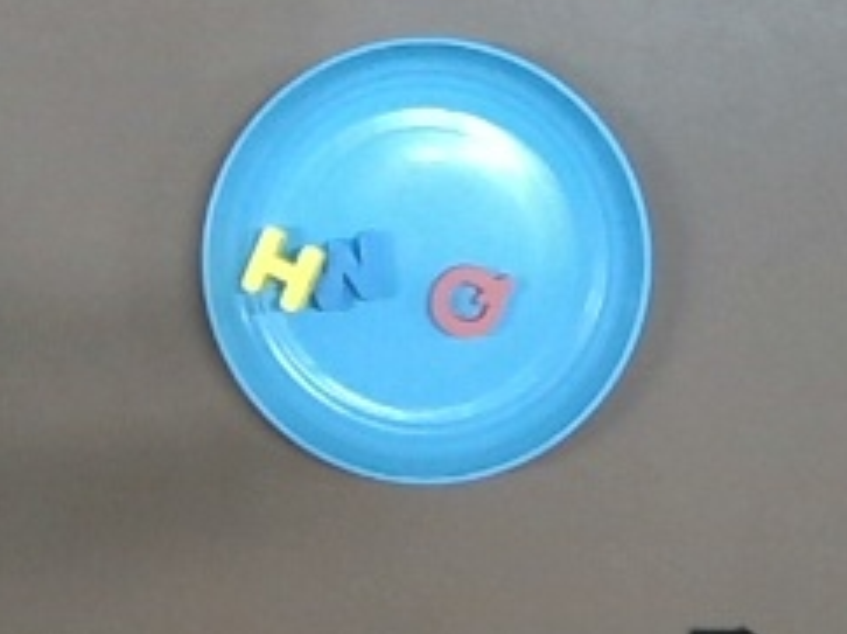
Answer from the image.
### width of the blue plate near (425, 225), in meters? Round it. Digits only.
0.20

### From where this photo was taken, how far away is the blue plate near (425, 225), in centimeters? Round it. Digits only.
62

